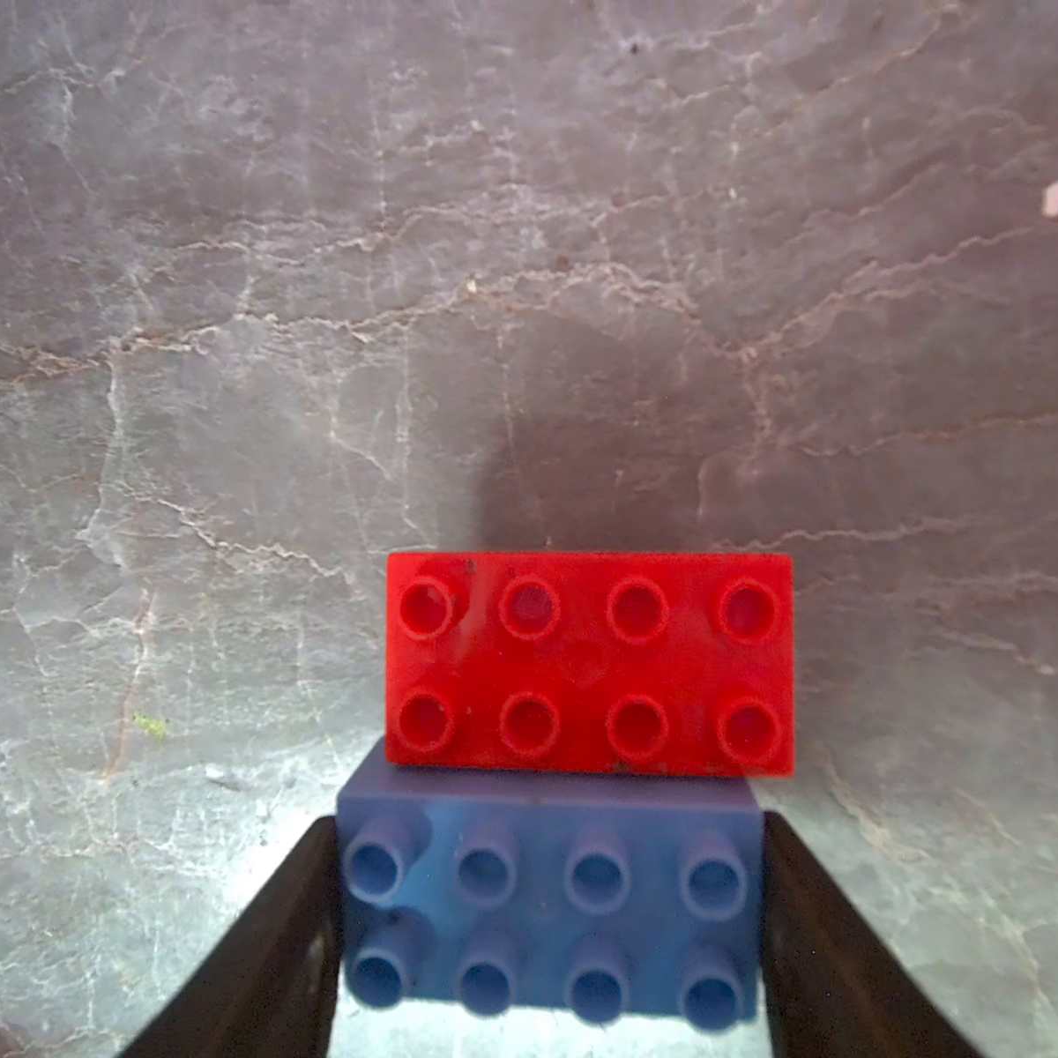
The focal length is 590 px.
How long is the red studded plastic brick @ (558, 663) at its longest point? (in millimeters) 63 millimeters.
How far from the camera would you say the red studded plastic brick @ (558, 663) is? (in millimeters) 91 millimeters.
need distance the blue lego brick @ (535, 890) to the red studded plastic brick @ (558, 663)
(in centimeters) 3.0 centimeters.
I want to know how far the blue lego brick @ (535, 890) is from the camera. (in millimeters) 86 millimeters.
